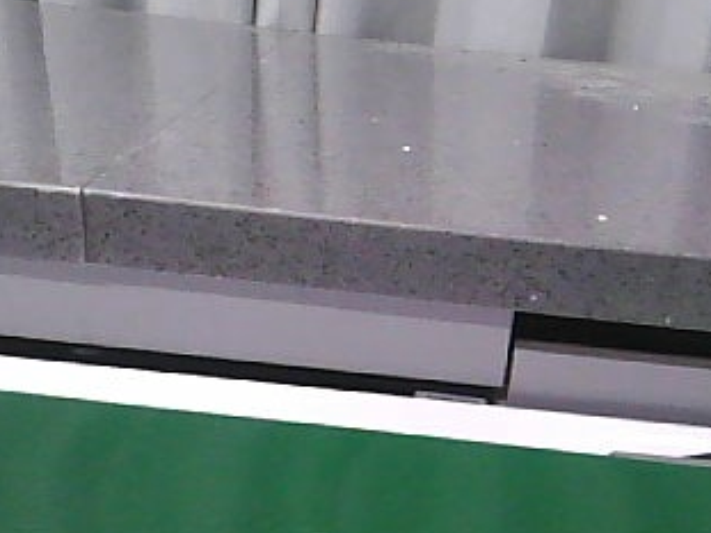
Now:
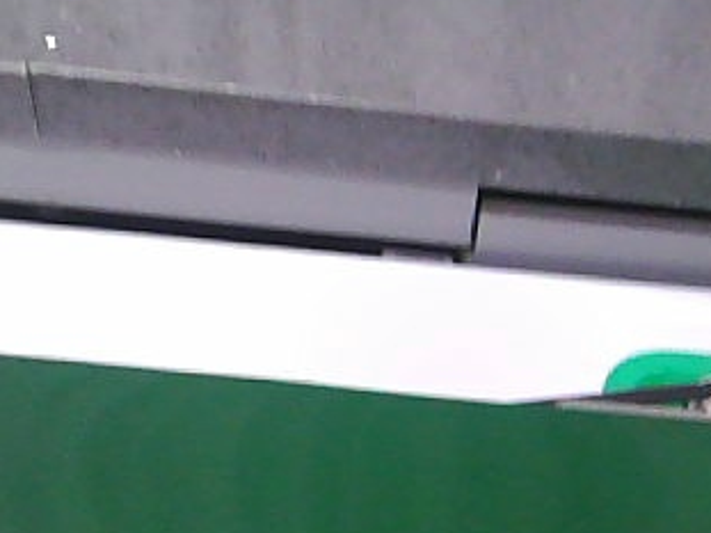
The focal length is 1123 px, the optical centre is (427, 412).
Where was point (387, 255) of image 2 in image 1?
[420, 395]
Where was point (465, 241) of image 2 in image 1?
[498, 382]
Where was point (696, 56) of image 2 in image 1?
out of view
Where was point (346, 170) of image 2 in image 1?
[382, 294]
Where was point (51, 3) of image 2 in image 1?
[107, 154]
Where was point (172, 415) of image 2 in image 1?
[201, 449]
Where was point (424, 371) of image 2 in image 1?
hidden
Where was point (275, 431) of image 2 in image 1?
[309, 465]
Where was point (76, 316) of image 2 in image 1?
hidden
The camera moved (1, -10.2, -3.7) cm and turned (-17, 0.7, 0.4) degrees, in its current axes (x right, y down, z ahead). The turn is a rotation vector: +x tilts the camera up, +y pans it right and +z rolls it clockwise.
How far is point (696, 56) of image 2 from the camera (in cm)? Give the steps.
Same point in image 1: out of view, so can't triangulate
Depth: about 60.8 cm
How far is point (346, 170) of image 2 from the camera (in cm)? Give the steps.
Same point in image 1: (382, 294)
Lens distortion: small
Without the rotation = (382, 294) rotated by (17, -0.7, -0.4) degrees = (362, -64)
Disparity in y = -64 - 170 = -234 px
Pixels from centre = -64 - 412 = -476 px
Depth = (focal length * move down - pixels from centre * move ahead) / disparity = (1123 * (-10.2) - (-476) * (-3.7)) / (-234) = (-11454.6 - 1761.2) / (-234) = -13215.8 / (-234) = 56.5 cm
